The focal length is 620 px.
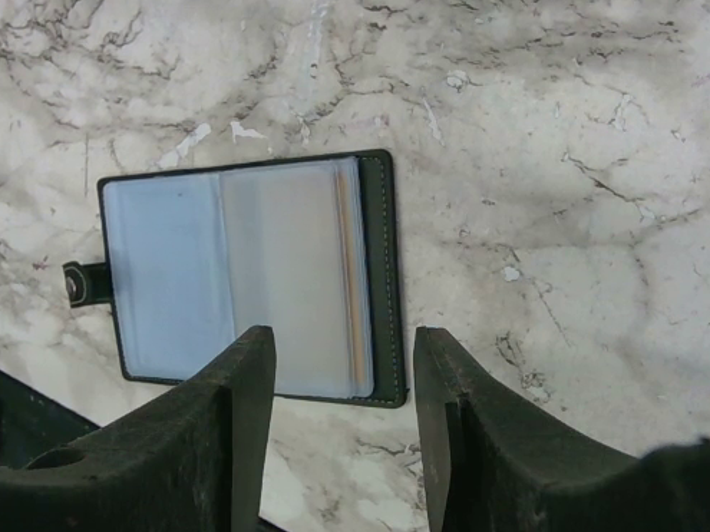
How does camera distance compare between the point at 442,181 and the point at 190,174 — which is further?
the point at 190,174

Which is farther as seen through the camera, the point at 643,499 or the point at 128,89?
the point at 128,89

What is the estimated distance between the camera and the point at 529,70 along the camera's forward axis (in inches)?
8.43

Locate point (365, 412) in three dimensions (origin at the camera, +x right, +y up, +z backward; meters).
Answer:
(0.005, -0.062, -0.265)

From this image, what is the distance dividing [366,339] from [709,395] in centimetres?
12.5

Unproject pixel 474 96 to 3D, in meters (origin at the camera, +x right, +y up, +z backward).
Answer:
(0.044, 0.062, -0.225)

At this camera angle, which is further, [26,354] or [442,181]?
[26,354]

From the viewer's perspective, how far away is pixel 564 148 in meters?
0.213

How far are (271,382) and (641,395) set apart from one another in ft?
0.451

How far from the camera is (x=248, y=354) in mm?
121

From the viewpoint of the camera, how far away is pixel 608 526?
4.3cm

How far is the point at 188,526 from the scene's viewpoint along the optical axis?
0.078 meters

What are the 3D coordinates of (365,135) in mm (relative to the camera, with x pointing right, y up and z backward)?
(4, 52, -247)

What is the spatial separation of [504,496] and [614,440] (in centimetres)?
18.0

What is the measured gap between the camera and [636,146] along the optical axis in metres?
0.202

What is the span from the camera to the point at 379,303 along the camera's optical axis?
250 mm

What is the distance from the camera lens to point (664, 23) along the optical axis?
0.633ft

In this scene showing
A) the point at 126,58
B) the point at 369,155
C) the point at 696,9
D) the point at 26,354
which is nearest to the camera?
the point at 696,9

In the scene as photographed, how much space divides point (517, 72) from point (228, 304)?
16.0 cm

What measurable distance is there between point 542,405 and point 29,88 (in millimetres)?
300

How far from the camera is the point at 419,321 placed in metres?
0.247

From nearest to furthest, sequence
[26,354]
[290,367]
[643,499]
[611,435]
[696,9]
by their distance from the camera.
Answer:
[643,499]
[696,9]
[611,435]
[290,367]
[26,354]

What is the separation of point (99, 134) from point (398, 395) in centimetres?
19.6
